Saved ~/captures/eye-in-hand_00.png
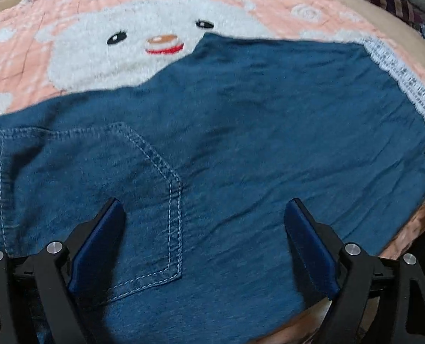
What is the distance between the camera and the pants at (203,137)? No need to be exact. About 6 in.
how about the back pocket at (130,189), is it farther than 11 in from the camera No.
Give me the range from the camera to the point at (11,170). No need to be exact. About 3 in.
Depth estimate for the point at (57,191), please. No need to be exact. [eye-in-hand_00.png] About 4 in.
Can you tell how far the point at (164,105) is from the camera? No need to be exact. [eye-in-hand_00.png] About 6 in.
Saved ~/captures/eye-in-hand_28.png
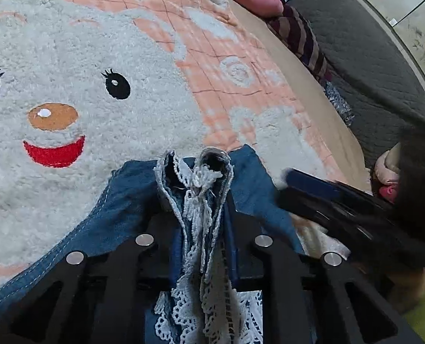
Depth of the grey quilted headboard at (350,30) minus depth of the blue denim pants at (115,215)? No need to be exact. About 36 in.
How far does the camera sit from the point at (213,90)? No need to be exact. About 11 in.
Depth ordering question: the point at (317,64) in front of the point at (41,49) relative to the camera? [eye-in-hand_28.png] No.
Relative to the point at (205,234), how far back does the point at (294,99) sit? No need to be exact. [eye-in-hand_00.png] About 2 in.
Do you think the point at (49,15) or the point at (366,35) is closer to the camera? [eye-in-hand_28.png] The point at (49,15).
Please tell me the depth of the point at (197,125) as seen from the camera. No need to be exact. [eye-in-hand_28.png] About 9 in.
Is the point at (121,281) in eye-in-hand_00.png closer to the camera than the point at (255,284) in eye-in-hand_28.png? No.
